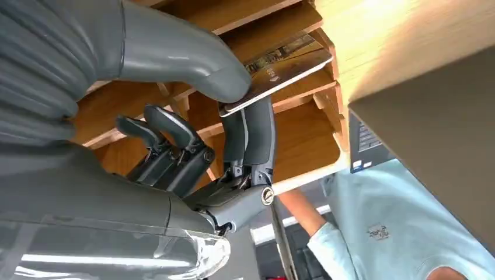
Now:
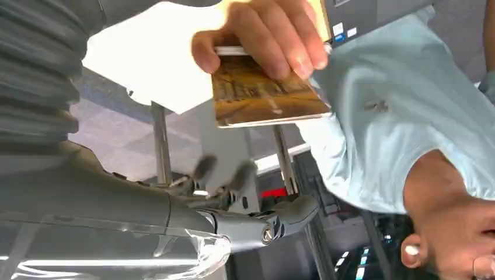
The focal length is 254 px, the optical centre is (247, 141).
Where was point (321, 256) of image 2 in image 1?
out of view
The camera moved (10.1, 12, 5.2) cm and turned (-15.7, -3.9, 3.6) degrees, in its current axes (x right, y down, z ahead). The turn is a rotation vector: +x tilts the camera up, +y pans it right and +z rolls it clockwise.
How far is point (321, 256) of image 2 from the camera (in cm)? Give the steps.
Same point in image 1: out of view, so can't triangulate
Estimated depth: about 287.5 cm
